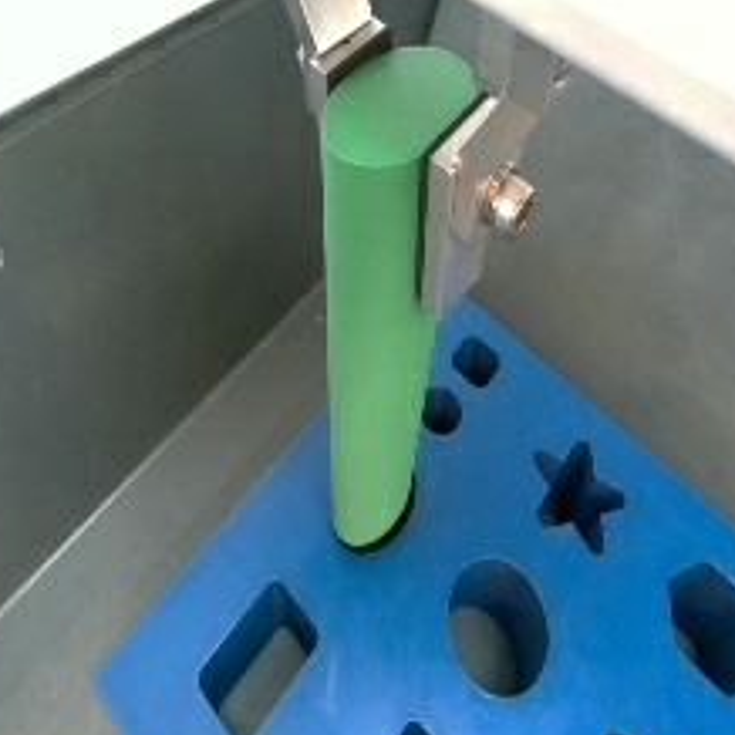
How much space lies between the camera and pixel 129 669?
20.9cm

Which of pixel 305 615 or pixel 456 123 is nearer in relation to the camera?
pixel 456 123

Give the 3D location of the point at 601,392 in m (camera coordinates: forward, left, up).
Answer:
(0.327, -0.146, -0.012)

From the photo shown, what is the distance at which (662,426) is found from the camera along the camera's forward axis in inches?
12.28

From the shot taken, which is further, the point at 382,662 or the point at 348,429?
the point at 382,662

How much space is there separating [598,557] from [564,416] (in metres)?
0.06

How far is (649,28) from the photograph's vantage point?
67 mm

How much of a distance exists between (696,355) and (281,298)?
256mm

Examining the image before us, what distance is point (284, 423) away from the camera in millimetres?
321

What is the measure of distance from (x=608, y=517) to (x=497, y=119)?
7.57 inches

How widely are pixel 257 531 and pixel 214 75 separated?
0.18 metres

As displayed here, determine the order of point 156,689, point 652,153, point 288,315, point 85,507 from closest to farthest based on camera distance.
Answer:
point 156,689 → point 85,507 → point 652,153 → point 288,315

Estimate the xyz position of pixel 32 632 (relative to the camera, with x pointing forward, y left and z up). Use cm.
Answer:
(26.0, 16.5, -9.7)

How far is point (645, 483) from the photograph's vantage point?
25.9 centimetres

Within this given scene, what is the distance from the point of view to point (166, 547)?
0.28 m

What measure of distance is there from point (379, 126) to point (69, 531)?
0.26 metres

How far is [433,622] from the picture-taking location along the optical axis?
0.22m

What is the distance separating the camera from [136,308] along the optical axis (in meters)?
0.28

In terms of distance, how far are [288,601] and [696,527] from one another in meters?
0.19

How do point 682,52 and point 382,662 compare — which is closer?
point 682,52

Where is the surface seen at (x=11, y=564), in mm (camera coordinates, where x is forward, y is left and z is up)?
(262, 176, -73)

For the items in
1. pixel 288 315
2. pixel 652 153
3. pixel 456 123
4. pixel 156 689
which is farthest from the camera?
pixel 288 315

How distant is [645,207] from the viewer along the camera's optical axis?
31.1 cm
